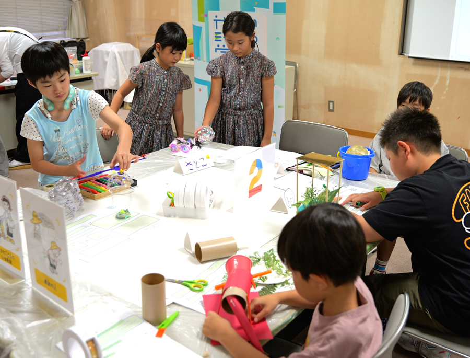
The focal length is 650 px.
How far into the scene is the surface at [347, 238], counting from the camera?
Options: 2.8 feet | 4.2 feet | 6.1 feet | 1.9 feet
=> 4.2 feet
What's the depth to the small plastic container at [186, 210]?
Options: 12.1 feet | 5.9 feet
=> 5.9 feet
Tell me the distance from the camera to the illustrated placard at [47, 248].
Options: 2.2 feet | 4.6 feet
=> 4.6 feet
Camera distance of the paper worksheet at [106, 231]?
Options: 2.9 feet | 5.6 feet
=> 5.6 feet
Depth reading at the brown paper tube at [153, 298]?
Options: 8.9 feet | 18.1 feet | 4.4 feet | 2.2 feet
=> 4.4 feet
Are the camera and the surface at [186, 216] more than 2 feet apart?
Options: Yes | No
=> Yes
What distance separates the orange marker at [253, 277] from the small plastic container at [186, 210]?
Options: 1.2 feet | 2.3 feet
=> 1.2 feet
